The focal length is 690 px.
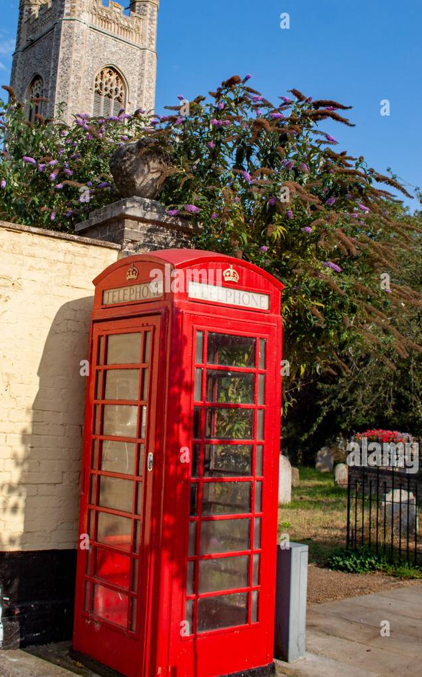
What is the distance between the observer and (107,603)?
4.82 metres

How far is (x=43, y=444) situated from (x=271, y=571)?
202 centimetres

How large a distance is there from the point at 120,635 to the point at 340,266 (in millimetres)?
4151

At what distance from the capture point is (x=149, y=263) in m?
4.73

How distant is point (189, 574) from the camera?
453cm

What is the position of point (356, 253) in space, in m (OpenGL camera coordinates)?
(1.37, 0.81, -6.54)

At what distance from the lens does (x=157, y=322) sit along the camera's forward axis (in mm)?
4548

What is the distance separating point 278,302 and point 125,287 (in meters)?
1.17

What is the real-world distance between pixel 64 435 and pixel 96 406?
2.03 feet

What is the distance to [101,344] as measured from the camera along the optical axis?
5.19 metres

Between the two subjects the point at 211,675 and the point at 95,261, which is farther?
the point at 95,261

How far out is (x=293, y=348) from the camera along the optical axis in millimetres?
7036

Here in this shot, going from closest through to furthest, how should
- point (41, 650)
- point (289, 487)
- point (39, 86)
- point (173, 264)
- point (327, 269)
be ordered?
point (173, 264), point (41, 650), point (327, 269), point (289, 487), point (39, 86)

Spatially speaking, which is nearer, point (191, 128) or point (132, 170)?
point (132, 170)

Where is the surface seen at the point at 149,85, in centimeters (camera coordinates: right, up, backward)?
(-530, 2171, -5824)

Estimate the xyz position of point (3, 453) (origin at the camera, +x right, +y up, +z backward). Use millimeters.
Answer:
(-1602, -889, -5301)

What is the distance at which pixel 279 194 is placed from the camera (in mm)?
6463

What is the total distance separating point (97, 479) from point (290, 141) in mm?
4050

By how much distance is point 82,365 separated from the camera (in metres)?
5.69

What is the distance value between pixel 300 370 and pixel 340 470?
41.5 ft

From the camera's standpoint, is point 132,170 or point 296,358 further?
point 296,358

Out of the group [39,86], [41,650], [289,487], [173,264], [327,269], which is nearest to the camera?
[173,264]

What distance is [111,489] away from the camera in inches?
194
